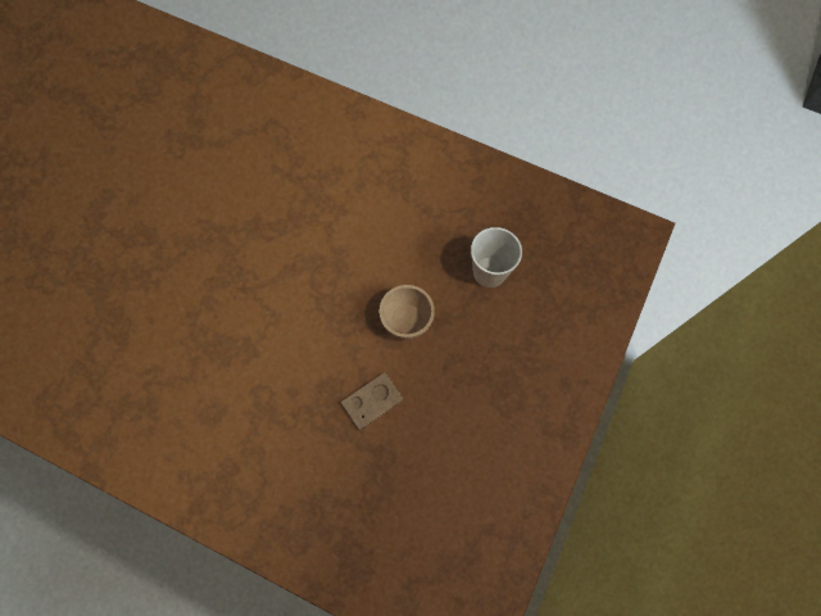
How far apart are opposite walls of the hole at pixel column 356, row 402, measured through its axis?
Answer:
0.020 m.
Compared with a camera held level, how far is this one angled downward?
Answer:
71°.
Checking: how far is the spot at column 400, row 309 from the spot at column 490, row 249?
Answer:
0.178 m.
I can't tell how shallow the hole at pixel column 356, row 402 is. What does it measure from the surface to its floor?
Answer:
0.007 m.
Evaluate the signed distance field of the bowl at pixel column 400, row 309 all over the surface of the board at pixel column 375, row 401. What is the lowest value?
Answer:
0.058 m.
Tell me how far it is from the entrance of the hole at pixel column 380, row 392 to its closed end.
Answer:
0.008 m.
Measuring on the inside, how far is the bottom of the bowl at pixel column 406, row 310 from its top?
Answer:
0.042 m.
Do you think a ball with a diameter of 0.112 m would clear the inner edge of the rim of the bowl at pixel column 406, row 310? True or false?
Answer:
False.
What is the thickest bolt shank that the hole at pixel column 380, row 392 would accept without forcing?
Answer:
0.026 m.
